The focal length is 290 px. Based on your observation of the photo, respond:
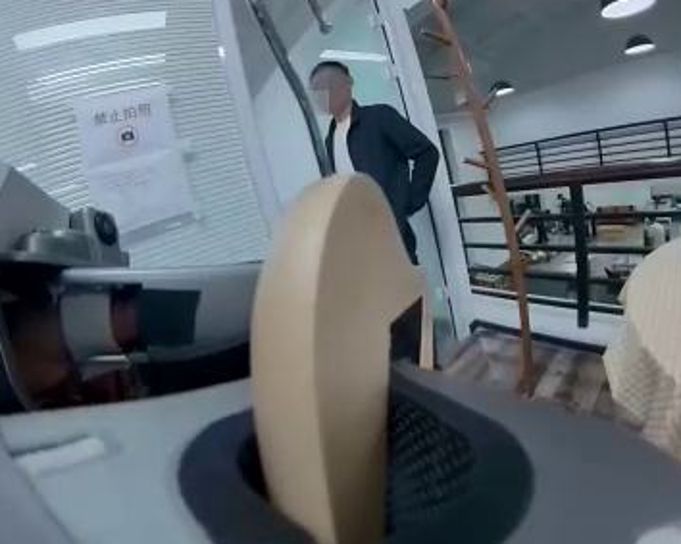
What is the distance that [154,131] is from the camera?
0.86 m

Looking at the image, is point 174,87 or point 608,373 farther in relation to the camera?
point 174,87

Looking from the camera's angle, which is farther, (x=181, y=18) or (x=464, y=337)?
(x=464, y=337)

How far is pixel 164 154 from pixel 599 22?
7.18 m

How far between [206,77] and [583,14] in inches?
270.55

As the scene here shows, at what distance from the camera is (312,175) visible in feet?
4.19

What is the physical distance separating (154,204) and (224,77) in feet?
1.81

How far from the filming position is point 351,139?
115.2 centimetres

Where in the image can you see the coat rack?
(503, 210)

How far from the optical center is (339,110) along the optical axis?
1.14 metres

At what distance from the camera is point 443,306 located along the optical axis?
6.334ft

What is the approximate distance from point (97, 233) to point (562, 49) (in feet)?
24.17

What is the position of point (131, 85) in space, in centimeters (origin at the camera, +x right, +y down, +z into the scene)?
(-75.8, -61.5, 78.0)

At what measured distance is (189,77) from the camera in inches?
34.40

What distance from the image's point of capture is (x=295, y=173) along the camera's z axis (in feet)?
4.03

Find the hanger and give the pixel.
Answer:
(326, 343)

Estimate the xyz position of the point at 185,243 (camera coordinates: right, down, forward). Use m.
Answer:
(-0.552, -0.088, 0.983)

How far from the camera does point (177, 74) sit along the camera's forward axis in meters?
0.85

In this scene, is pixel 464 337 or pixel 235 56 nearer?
pixel 235 56
